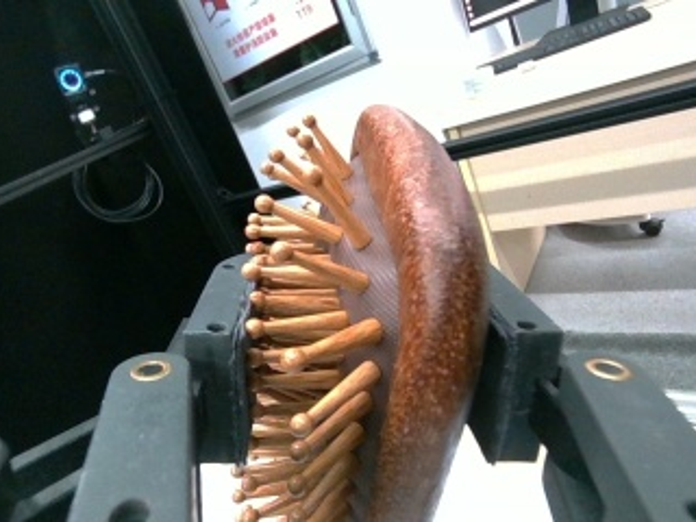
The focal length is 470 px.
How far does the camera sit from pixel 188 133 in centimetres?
142.9

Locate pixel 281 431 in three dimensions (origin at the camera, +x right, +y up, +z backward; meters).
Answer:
(-0.013, -0.032, -0.089)

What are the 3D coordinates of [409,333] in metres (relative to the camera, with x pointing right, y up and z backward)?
(0.009, -0.011, -0.070)

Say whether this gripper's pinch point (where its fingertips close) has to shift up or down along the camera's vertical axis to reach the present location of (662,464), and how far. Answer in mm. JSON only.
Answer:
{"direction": "down", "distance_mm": 17}

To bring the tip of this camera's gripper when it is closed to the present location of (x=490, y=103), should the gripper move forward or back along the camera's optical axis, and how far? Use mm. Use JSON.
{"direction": "forward", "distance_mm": 1117}

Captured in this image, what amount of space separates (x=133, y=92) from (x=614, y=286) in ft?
5.295

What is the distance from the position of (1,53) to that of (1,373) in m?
0.829

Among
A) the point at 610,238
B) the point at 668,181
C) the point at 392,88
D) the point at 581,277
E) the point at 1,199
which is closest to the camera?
the point at 1,199

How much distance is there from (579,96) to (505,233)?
1.822ft

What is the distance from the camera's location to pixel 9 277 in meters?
1.159

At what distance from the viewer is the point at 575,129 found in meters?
0.921

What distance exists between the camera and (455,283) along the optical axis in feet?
0.229

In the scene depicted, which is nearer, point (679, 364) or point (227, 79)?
point (679, 364)

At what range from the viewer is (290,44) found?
139.3 centimetres

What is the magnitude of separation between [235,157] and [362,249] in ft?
4.740

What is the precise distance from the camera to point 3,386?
3.735 ft

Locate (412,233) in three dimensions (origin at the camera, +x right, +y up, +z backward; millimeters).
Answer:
(10, 4, -73)

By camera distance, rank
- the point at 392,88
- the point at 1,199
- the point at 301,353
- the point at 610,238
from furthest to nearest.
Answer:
the point at 610,238
the point at 392,88
the point at 1,199
the point at 301,353

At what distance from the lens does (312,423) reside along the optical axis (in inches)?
3.04

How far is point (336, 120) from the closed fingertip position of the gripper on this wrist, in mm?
1430

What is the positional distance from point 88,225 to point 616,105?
1.333m

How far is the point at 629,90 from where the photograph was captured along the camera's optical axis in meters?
1.066

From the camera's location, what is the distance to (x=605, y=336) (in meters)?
1.390

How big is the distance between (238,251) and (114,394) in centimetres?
153.2

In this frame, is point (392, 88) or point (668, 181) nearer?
point (668, 181)

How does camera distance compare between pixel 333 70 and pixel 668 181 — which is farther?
pixel 333 70

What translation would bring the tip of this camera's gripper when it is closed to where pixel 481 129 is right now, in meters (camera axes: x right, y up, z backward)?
(0.348, 0.351, -1.156)
